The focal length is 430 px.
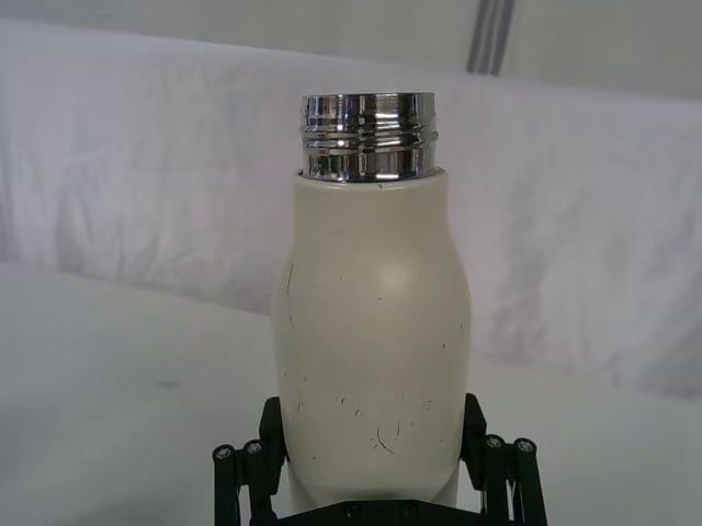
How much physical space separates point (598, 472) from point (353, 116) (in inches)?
14.90

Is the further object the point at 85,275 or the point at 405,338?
the point at 85,275

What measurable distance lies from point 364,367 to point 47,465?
0.299 metres

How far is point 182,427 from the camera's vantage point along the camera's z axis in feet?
1.136

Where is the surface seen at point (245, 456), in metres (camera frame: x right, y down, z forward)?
(-0.037, 0.063, 0.146)

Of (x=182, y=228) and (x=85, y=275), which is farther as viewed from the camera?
(x=85, y=275)

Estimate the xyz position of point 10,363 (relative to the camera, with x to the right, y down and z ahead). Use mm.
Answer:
(-318, 86, 394)

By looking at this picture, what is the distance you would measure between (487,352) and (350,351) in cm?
48.1

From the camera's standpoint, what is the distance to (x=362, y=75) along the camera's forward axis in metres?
0.485

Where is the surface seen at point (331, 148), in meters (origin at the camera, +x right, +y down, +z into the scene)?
(-0.006, -0.032, 0.115)

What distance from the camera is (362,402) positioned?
12.7cm

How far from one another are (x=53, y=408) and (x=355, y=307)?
35.2 cm

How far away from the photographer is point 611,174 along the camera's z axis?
47.2cm

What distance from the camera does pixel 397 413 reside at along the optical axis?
130 millimetres

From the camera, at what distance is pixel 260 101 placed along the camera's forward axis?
51.5cm

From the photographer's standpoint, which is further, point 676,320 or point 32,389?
point 676,320

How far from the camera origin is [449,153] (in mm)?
495

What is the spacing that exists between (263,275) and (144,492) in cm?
33.4

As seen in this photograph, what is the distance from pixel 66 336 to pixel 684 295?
26.98 inches

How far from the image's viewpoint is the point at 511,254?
1.699ft

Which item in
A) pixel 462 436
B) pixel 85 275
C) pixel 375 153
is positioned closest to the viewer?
pixel 375 153

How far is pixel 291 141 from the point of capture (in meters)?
0.523

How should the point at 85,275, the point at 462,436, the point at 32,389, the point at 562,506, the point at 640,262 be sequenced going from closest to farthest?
1. the point at 462,436
2. the point at 562,506
3. the point at 32,389
4. the point at 640,262
5. the point at 85,275
